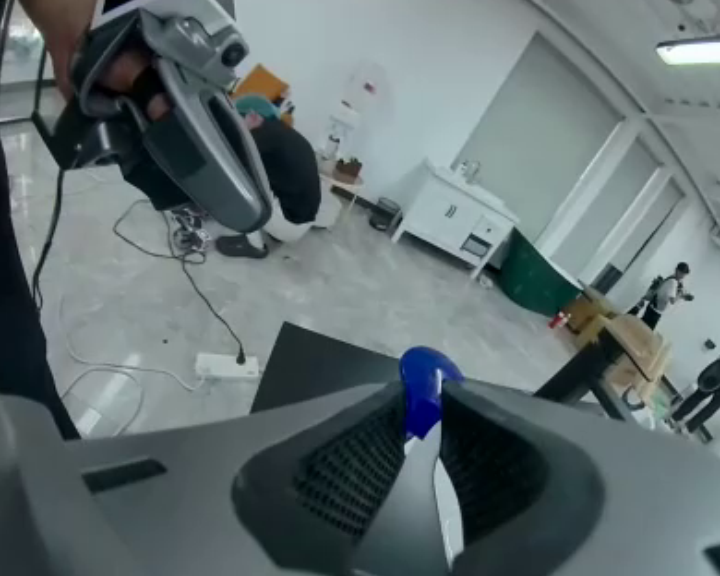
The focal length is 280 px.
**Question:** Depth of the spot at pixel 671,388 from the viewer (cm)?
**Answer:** Along the camera's viewing axis, the spot at pixel 671,388 is 262.4 cm out.

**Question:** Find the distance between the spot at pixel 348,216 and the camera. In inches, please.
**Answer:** From where the picture was taken, the spot at pixel 348,216 is about 101.6 in away.

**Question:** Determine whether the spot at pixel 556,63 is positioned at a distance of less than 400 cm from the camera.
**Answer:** Yes.

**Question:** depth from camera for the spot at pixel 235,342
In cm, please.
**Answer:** The range from the camera to the spot at pixel 235,342 is 112.5 cm.

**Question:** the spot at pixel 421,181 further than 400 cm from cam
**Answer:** No.

